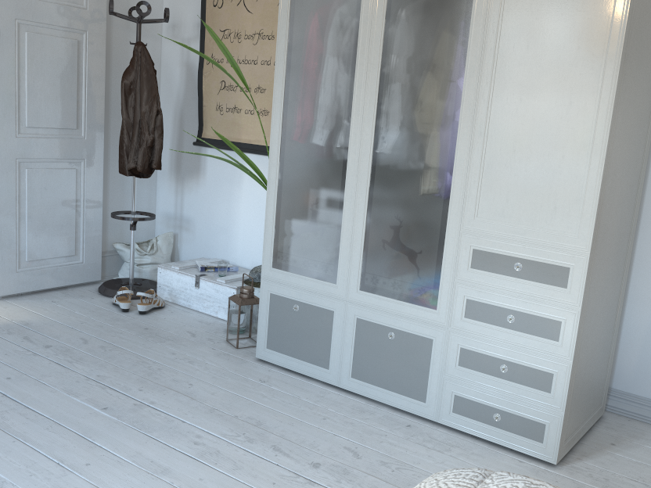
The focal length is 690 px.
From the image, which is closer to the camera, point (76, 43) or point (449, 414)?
point (449, 414)

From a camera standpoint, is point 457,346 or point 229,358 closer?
point 457,346

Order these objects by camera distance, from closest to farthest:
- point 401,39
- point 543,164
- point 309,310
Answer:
point 543,164, point 309,310, point 401,39

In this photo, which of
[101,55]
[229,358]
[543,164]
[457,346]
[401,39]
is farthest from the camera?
[401,39]

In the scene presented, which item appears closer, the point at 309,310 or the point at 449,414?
the point at 449,414

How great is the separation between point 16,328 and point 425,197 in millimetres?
3040

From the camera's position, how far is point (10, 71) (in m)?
3.67

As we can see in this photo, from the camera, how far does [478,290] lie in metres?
2.52

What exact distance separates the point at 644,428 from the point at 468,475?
201cm

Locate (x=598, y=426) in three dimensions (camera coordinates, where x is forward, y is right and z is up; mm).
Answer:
(2788, 1115, -747)

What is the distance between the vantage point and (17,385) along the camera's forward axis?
2.77 metres

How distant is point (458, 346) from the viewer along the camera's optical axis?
2.60m

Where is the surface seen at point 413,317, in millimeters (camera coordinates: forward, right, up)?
(2701, 345, -287)

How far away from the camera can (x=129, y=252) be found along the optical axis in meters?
4.41

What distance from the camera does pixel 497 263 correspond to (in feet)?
8.12

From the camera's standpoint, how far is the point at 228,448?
2383 mm

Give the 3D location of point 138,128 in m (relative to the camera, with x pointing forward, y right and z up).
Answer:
(3.94, -1.05, 0.65)

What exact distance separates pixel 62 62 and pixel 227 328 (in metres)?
1.77

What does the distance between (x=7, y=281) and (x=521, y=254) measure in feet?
9.29

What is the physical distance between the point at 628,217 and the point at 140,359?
7.06 feet

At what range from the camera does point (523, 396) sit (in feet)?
8.06

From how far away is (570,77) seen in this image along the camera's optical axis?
226 cm

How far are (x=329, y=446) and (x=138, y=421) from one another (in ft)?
2.28
